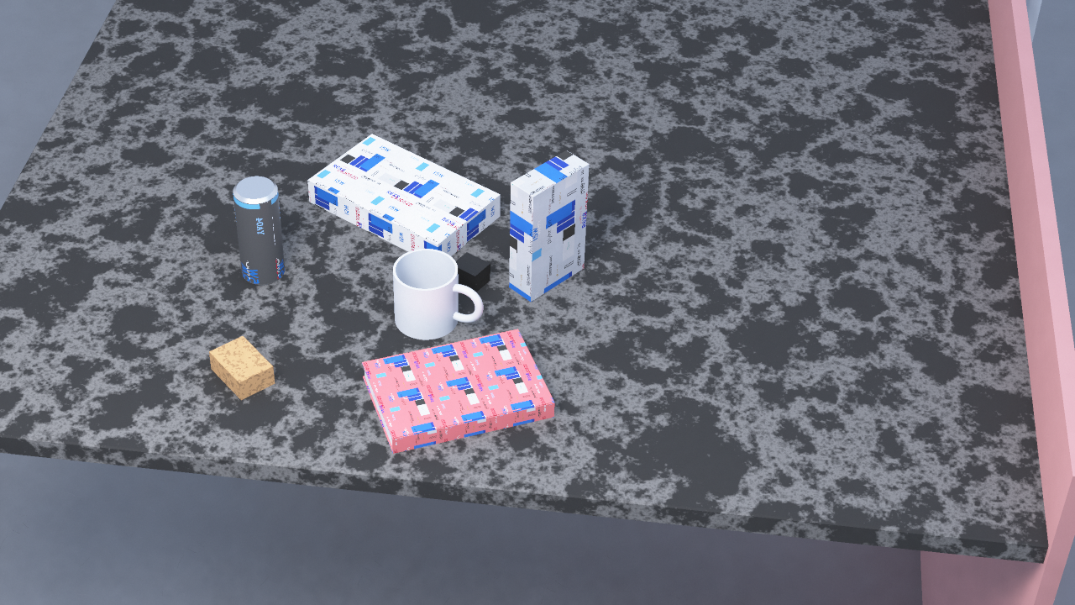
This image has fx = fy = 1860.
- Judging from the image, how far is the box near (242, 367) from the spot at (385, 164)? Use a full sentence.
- Measured point to point, the box near (242, 367) and the spot at (385, 164) are 1.3 ft apart.
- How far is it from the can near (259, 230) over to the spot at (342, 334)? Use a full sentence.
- The spot at (342, 334) lies at a distance from the can near (259, 230) of about 0.5 ft.
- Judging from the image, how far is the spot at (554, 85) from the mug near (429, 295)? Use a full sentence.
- From the spot at (554, 85) to the mug near (429, 295) it is 1.8 ft.
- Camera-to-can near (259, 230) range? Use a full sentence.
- Measured from the camera, the can near (259, 230) is 7.3 ft away.
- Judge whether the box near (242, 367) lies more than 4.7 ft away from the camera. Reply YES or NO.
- YES
